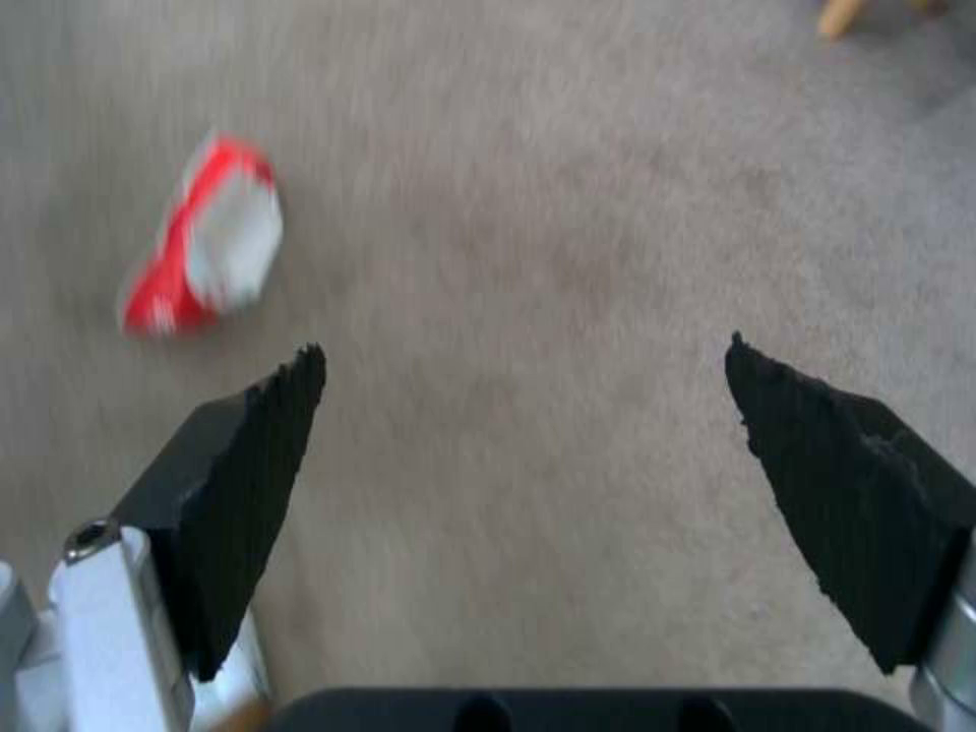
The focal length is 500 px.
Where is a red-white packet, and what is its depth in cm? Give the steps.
Pixel: (203, 240)
Opposite edges: (164, 226), (267, 274)
Size in pixels = √((267 − 164)² + (274 − 226)²) = 114 px
Real size ≈ 10.4 cm
Depth = focal length × real size / size in pixels = 500 × 10.4 / 114 = 45.6 cm
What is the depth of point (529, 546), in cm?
41.8
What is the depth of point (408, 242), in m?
0.502
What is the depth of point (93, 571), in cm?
6.2
